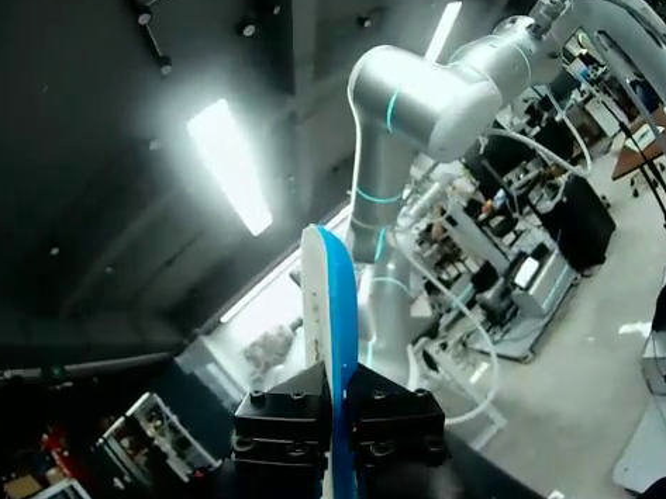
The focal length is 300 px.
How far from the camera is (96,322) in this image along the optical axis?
10.678 feet

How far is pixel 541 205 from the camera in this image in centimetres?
168.9

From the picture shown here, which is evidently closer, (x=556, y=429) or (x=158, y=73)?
(x=556, y=429)

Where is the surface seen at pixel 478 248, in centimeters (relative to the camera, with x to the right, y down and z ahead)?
(106.1, -1.8, 200.2)

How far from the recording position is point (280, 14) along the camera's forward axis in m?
1.94

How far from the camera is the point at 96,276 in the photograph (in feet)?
8.49

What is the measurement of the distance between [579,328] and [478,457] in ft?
4.77

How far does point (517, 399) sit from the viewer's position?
1.23 m

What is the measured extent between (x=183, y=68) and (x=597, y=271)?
11.651 ft

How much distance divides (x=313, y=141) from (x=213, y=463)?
17.093ft

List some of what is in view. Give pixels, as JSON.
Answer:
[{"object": "insole", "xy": [330, 338]}]

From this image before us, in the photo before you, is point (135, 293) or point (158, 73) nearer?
point (158, 73)

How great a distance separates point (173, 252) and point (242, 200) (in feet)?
7.03

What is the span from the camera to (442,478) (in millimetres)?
57

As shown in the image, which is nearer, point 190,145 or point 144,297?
point 190,145

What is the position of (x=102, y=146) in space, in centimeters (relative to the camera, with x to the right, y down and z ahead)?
(-202.7, -92.6, 190.8)

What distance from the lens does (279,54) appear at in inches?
97.85

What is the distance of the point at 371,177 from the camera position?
0.46 meters
